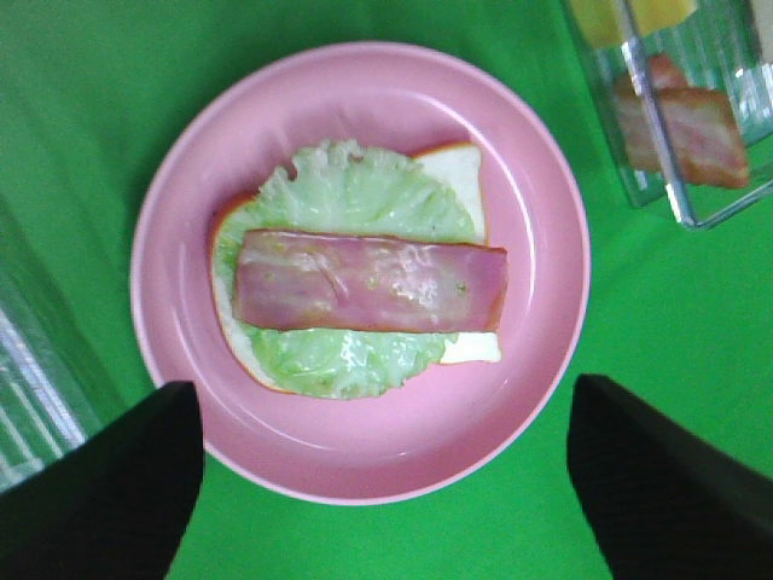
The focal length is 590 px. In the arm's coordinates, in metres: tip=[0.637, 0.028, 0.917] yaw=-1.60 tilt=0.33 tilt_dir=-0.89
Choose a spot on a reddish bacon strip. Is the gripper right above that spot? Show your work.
Reddish bacon strip: pixel (298, 280)
Going straight down, the gripper lands at: (294, 286)
Gap right in the image ≈ 0.002 m
Gap up in the image ≈ 0.002 m
Image right, in the arm's axes = (cos(yaw), sin(yaw)) = (cos(-1.60), sin(-1.60)) = (-0.029, -1.000)
Image up, in the arm's axes = (-sin(yaw), cos(yaw)) = (1.000, -0.029)
Move = gap right * image right + gap up * image up = 0.002 * (-0.029, -1.000) + 0.002 * (1.000, -0.029) = (0.002, -0.002) m
New position = tip + move = (0.637, 0.028) + (0.002, -0.002) = (0.639, 0.026) m
Length of the move = sqrt(0.002^2 + (-0.002)^2) = 0.003 m
Lined up (within 0.02 m)? 0.003 < 0.02, so yes
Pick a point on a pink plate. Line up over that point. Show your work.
Pink plate: pixel (395, 446)
Going straight down, the gripper lands at: (294, 286)
Gap right in the image ≈ 0.055 m
Gap up in the image ≈ -0.088 m
Image right, in the arm's axes = (cos(yaw), sin(yaw)) = (cos(-1.60), sin(-1.60)) = (-0.029, -1.000)
Image up, in the arm's axes = (-sin(yaw), cos(yaw)) = (1.000, -0.029)
Move = gap right * image right + gap up * image up = 0.055 * (-0.029, -1.000) + (-0.088) * (1.000, -0.029) = (-0.090, -0.052) m
New position = tip + move = (0.637, 0.028) + (-0.090, -0.052) = (0.547, -0.024) m
Length of the move = sqrt((-0.090)^2 + (-0.052)^2) = 0.104 m
Lined up to begin with (within 0.02 m)? 0.104 >= 0.02, so no
